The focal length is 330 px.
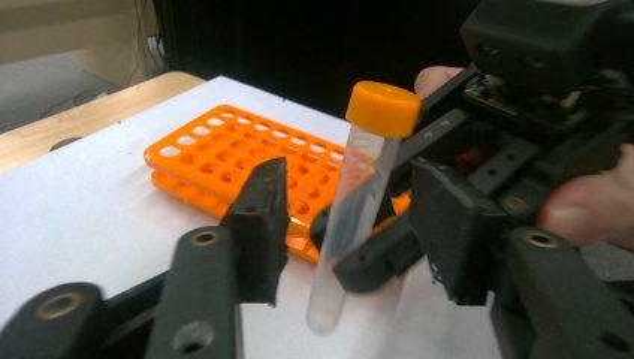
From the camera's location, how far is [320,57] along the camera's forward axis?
1.106m

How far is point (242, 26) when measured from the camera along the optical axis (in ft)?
4.026

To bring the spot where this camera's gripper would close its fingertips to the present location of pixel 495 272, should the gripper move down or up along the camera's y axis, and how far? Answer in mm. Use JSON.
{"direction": "down", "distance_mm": 19}

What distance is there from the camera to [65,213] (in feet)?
0.940

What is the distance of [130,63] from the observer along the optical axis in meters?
1.645

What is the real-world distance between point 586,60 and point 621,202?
0.054m

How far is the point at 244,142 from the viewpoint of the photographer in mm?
325

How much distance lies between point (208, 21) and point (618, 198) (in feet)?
4.635

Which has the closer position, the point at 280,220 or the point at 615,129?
the point at 280,220

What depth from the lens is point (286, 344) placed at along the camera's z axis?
22.9 centimetres

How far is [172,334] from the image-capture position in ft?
0.151

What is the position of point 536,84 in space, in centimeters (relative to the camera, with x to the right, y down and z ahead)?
(8.2, -3.5, 12.0)

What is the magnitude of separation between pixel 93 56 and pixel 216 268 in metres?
2.208

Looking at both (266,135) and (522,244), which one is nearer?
(522,244)

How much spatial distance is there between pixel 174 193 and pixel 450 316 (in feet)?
0.865

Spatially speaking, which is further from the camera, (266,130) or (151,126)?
(151,126)

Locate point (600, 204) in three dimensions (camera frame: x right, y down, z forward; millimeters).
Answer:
(101, 9, 115)

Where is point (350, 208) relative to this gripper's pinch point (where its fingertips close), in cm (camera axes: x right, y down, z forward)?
(0.2, 0.8, 0.0)

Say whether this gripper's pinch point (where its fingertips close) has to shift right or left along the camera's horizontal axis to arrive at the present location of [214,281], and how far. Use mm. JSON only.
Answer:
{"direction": "left", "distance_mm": 28}

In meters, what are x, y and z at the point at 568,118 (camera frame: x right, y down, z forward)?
(0.092, -0.022, 0.117)

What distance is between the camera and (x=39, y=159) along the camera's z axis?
0.332 meters

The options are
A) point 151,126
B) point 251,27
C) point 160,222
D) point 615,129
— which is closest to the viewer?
point 615,129

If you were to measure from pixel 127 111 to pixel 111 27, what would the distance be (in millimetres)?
1340

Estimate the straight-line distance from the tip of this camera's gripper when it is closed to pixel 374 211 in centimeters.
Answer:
1.4

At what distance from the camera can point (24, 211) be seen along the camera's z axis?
281 millimetres

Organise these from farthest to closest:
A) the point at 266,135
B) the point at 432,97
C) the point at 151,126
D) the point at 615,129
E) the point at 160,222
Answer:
the point at 151,126, the point at 266,135, the point at 160,222, the point at 432,97, the point at 615,129

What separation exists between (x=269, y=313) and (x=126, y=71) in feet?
6.133
